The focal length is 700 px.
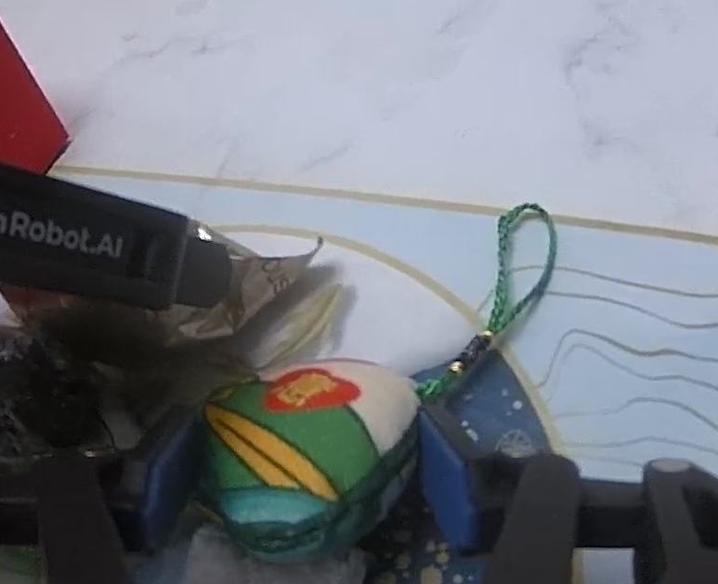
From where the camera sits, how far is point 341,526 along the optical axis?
12.0 centimetres

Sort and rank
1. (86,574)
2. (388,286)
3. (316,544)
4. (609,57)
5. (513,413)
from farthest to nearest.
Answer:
(609,57)
(388,286)
(513,413)
(316,544)
(86,574)

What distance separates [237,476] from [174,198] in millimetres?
179

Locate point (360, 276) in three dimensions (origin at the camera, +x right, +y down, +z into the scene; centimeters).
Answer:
(0.1, -0.5, 23.6)

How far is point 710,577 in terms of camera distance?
62 millimetres

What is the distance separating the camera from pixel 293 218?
258 millimetres

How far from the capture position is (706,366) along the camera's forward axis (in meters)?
0.190

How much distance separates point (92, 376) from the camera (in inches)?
7.75

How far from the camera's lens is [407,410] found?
0.452 feet

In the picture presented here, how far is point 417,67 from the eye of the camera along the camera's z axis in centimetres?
29.6

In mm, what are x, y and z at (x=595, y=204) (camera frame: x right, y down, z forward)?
(83, -30, 234)

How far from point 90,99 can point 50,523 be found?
312 millimetres

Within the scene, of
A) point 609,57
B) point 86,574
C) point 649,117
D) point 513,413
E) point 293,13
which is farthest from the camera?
point 293,13

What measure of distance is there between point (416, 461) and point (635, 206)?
140 mm

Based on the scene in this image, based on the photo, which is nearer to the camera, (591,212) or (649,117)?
(591,212)

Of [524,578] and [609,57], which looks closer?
[524,578]

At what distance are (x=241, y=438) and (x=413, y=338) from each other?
0.100 metres

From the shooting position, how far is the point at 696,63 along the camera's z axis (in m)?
0.266

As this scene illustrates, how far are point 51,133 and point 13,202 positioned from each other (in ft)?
0.747

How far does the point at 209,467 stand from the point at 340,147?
17.7 centimetres

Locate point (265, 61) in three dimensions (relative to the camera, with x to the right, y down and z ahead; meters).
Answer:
(-0.045, -0.112, 0.323)

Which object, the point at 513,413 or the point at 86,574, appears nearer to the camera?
the point at 86,574

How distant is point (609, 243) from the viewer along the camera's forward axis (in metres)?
0.223
